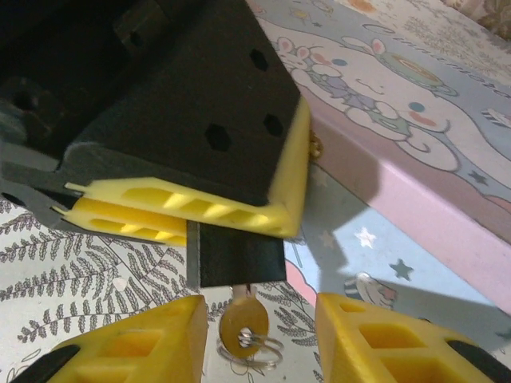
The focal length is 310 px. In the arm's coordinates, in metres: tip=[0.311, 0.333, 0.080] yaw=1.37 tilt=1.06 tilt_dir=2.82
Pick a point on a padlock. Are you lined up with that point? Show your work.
Padlock: at (239, 255)
Spot straight below the gripper: (261, 309)
Gap right in the picture ≈ -0.008 m
Gap up in the picture ≈ 0.012 m
Picture right, in the arm's axes = (cos(yaw), sin(yaw)) = (cos(1.37), sin(1.37)) = (0.199, 0.980)
Picture up, in the arm's axes = (-sin(yaw), cos(yaw)) = (-0.980, 0.199)
Move = gap right × picture right + gap up × picture up = -0.008 × (0.199, 0.980) + 0.012 × (-0.980, 0.199) = (-0.013, -0.005) m
Goal = tip + move = (0.311, 0.333) + (-0.013, -0.005) = (0.298, 0.328) m
Distance to move = √((-0.013)² + (-0.005)²) = 0.014 m
Lined up (within 0.02 m)? 0.014 < 0.02, so yes
